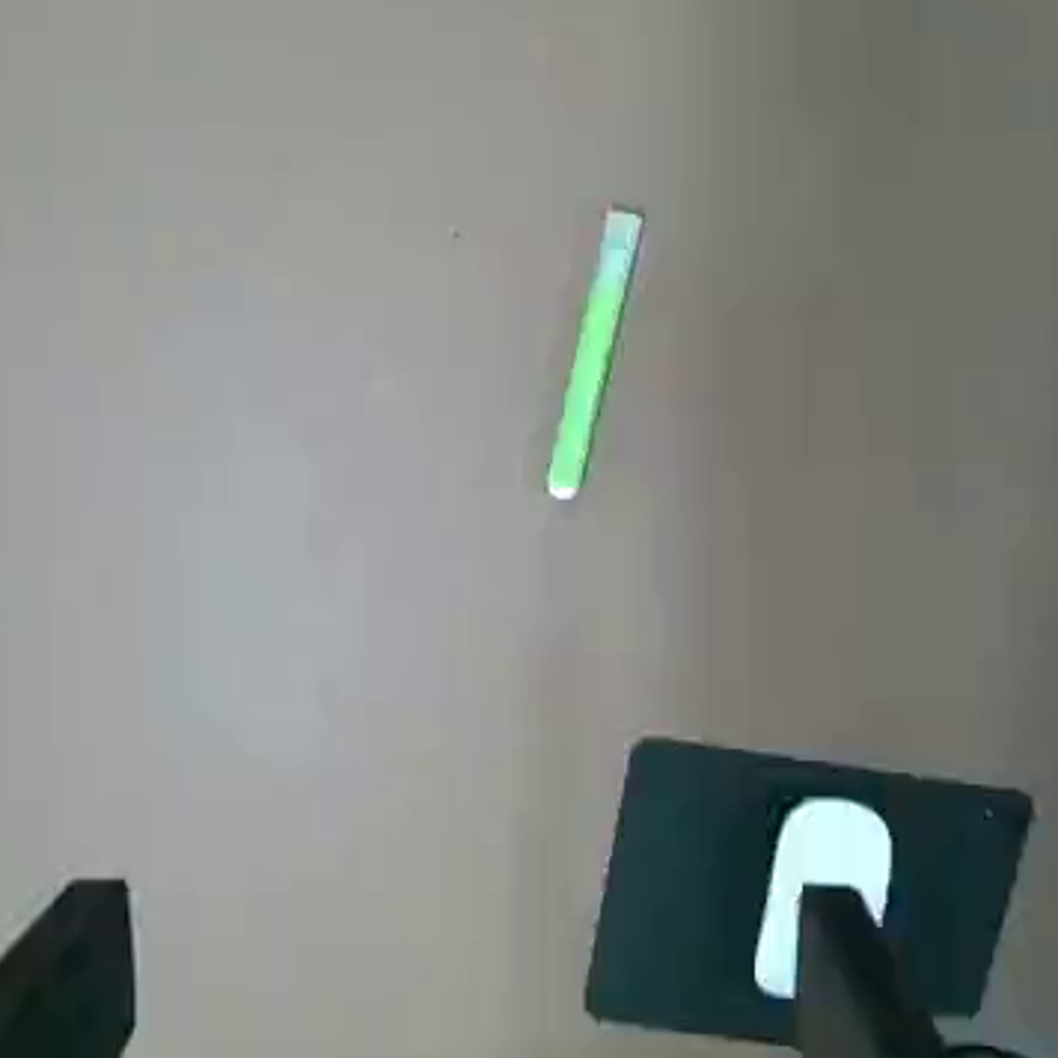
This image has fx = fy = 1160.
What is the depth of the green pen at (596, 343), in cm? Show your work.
Actual size ≈ 13.7 cm
Opposite edges: (562, 499), (626, 208)
Size in the image = √((626 - 562)² + (499 - 208)²) = 298 px
Depth = focal length · actual size / size in the image = 1160 · 13.7 / 298 = 53.3 cm
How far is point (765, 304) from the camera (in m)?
0.53
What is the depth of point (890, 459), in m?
0.55
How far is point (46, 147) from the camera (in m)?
0.52
